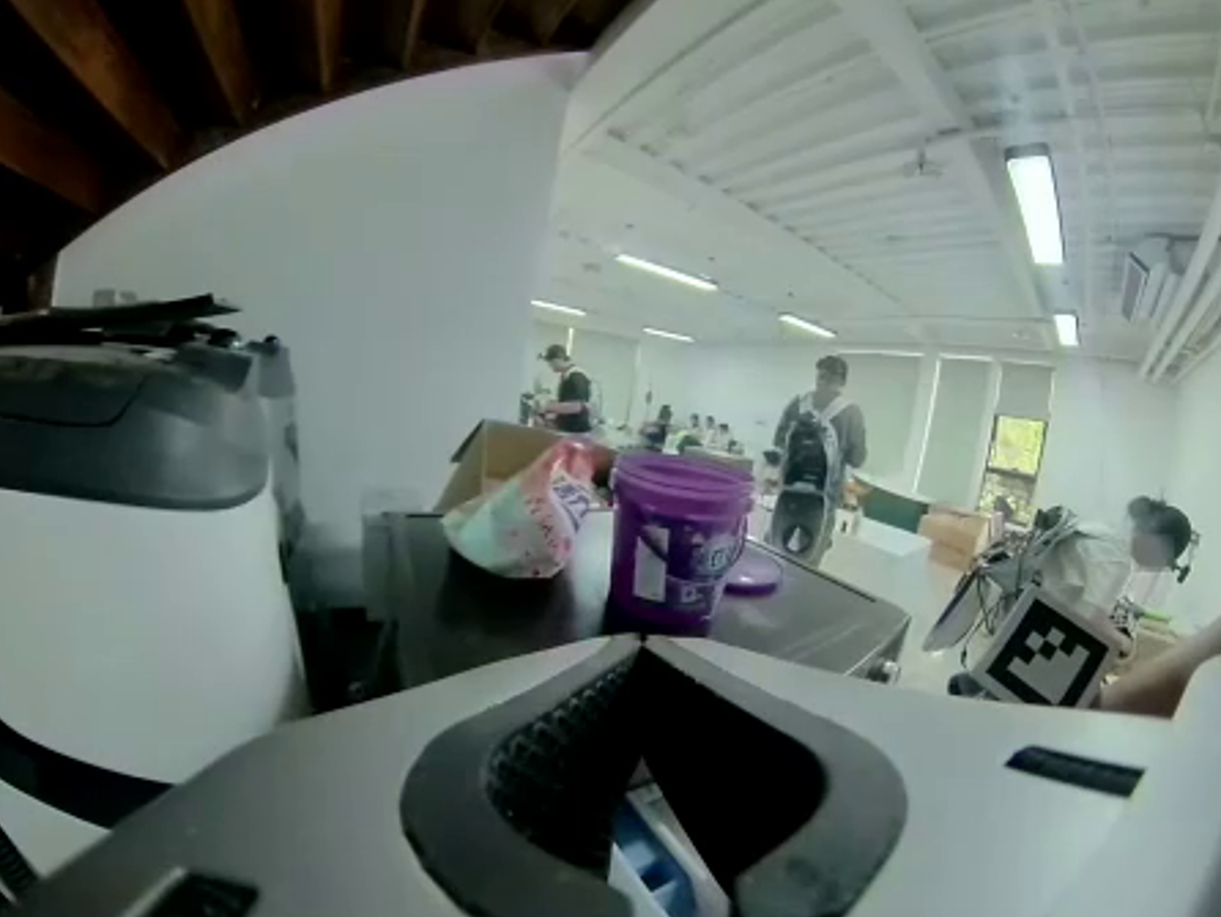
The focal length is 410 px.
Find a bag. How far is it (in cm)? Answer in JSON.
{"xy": [521, 526], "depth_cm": 47.1}
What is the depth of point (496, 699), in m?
0.07
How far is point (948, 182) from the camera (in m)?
1.82
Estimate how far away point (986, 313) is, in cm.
349.0
